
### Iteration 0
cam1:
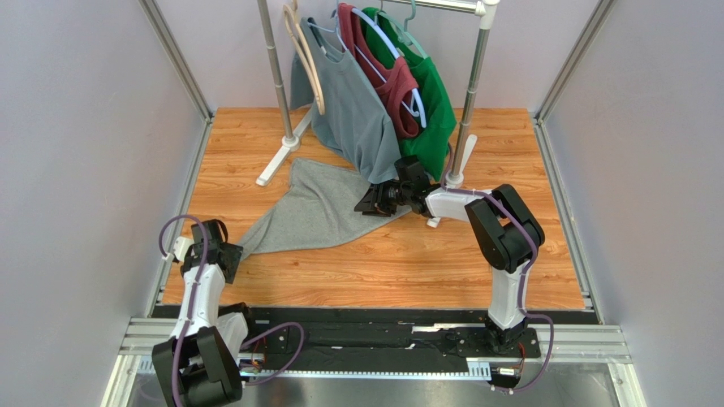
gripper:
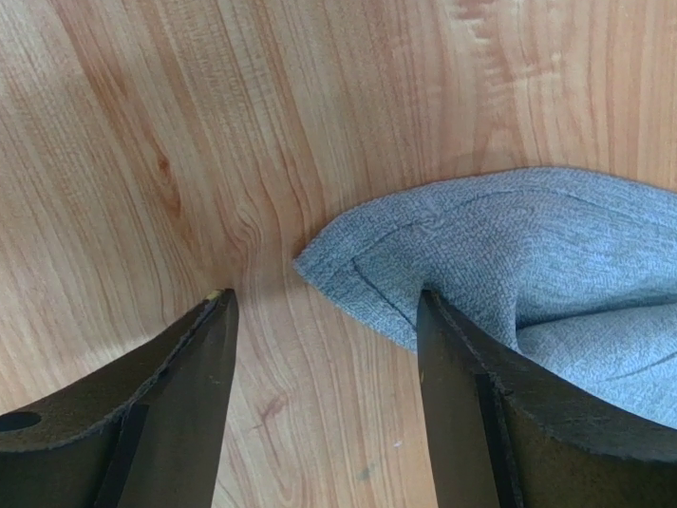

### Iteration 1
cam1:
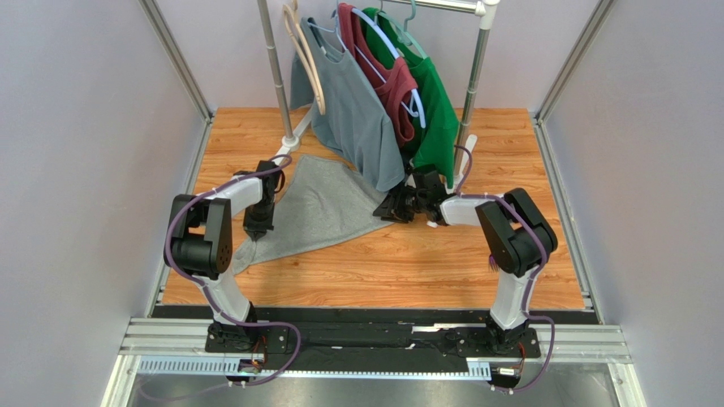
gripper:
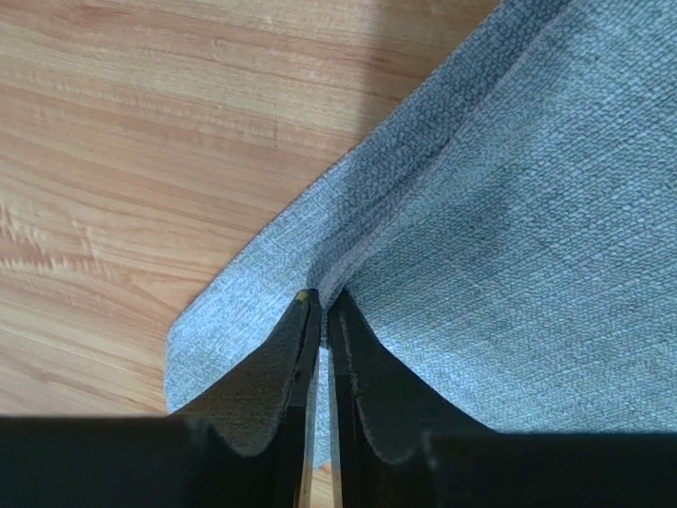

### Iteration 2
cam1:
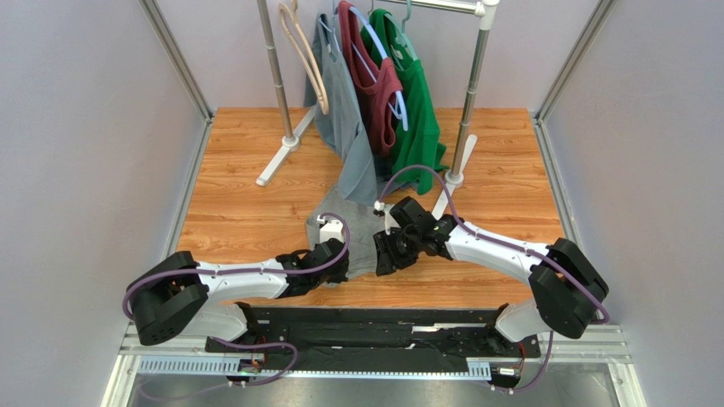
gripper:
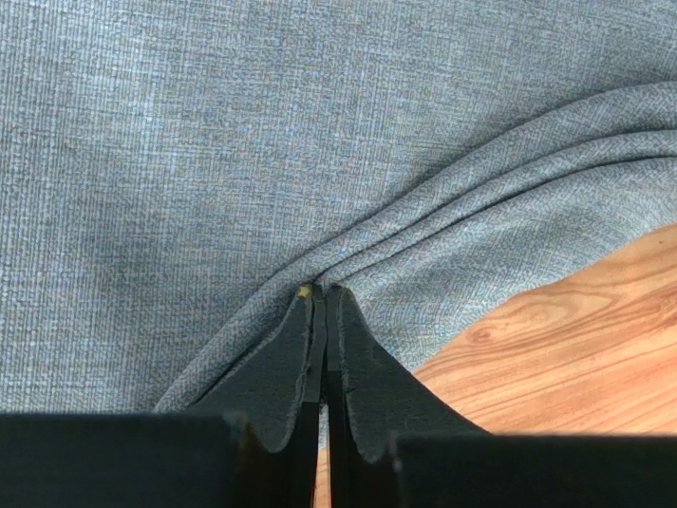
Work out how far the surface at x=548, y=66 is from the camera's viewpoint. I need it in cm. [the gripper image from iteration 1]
9.4
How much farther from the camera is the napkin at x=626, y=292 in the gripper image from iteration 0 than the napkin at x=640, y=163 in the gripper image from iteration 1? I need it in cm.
9.0
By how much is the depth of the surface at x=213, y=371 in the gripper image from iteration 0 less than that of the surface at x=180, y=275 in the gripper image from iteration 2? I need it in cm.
2.5
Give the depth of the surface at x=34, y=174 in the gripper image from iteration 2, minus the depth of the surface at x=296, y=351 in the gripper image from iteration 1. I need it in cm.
2.6
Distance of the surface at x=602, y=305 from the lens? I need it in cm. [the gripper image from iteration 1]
12.7
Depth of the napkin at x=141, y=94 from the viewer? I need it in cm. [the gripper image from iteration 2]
13.1
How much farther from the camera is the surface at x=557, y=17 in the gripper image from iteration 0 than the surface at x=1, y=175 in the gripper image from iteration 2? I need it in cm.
2.2
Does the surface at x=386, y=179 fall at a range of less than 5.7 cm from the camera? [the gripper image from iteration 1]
Nope.
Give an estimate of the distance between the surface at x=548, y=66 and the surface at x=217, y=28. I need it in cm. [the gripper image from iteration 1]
5.6
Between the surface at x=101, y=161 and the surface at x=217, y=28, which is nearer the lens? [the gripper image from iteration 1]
surface at x=217, y=28
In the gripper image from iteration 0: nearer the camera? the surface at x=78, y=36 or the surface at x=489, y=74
surface at x=78, y=36
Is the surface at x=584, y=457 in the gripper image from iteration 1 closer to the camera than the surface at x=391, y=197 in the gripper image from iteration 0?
Yep.
